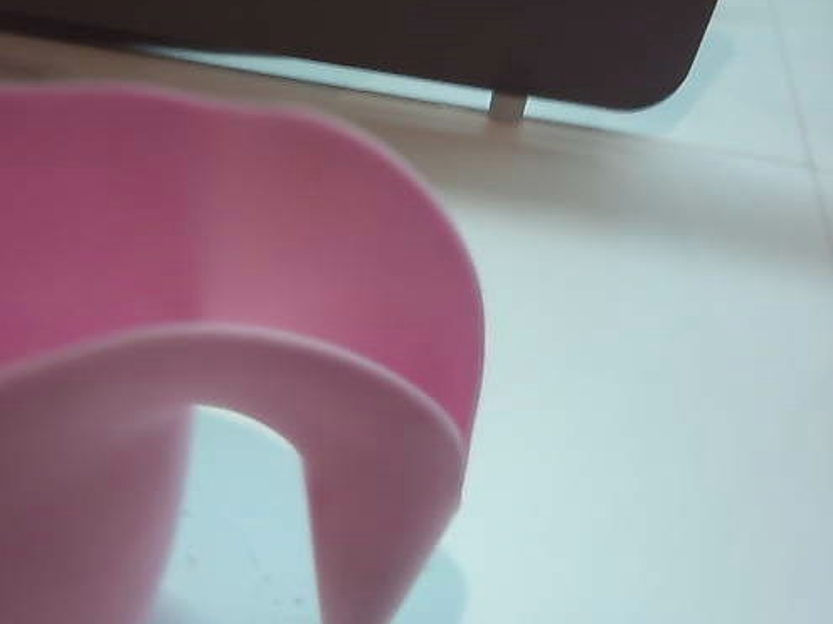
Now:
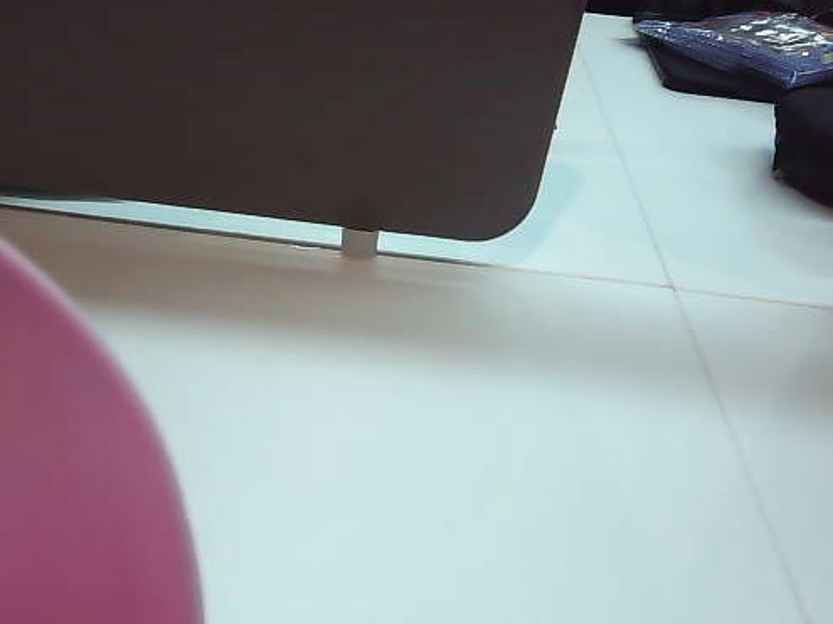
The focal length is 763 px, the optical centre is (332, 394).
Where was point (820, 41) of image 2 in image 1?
out of view
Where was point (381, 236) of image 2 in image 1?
[529, 101]
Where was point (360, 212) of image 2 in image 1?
[514, 78]
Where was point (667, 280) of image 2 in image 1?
[807, 159]
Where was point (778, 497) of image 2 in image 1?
out of view
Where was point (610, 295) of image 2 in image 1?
[748, 172]
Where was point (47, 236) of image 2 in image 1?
[220, 90]
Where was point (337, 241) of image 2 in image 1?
[486, 105]
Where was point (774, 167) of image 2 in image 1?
out of view
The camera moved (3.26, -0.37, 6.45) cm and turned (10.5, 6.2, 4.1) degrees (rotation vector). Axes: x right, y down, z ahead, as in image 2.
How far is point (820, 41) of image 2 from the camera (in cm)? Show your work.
Same point in image 1: out of view, so can't triangulate
Depth ≈ 81.6 cm
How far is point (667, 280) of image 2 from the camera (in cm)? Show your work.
Same point in image 1: (807, 159)
Lens distortion: small
With the camera's turn undone = (807, 159) rotated by (-10.5, -6.2, -4.1) degrees = (672, 287)
Shift in y = 287 − 280 = 7 px, too small to triangulate
Depth ≈ 49.8 cm
